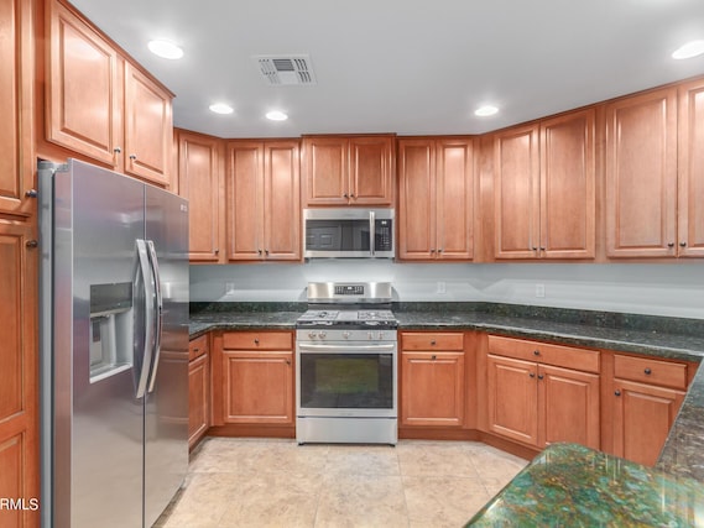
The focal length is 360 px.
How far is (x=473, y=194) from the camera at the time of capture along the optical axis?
123 inches

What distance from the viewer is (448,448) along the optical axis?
2785 millimetres

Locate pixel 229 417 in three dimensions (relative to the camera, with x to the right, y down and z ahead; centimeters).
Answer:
(-96, 120, 285)

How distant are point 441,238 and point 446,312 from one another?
736 millimetres

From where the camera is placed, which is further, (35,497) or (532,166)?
(532,166)

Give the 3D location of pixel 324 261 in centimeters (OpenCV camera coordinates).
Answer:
(-26, -2, 348)

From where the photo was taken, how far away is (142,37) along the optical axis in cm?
174

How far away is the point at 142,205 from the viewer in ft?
5.63

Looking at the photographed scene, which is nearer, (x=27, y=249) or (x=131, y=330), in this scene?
(x=27, y=249)

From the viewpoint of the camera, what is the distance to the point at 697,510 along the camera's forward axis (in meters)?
0.57

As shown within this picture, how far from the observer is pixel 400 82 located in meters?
2.22

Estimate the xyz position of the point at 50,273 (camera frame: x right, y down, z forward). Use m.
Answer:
(-1.13, 0.04, 1.35)

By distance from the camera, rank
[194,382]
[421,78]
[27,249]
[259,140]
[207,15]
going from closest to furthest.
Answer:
[27,249] < [207,15] < [421,78] < [194,382] < [259,140]

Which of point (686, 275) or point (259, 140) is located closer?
point (686, 275)

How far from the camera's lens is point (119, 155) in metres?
1.81

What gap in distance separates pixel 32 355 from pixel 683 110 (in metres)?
3.46

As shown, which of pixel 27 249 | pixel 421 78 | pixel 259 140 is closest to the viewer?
pixel 27 249

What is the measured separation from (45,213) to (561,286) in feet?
10.9

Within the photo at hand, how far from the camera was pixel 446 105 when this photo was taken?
257cm

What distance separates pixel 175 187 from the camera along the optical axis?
2.83 metres

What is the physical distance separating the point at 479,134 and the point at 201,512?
3.34 m

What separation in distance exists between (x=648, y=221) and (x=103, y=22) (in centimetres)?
315

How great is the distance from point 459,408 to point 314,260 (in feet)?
5.60
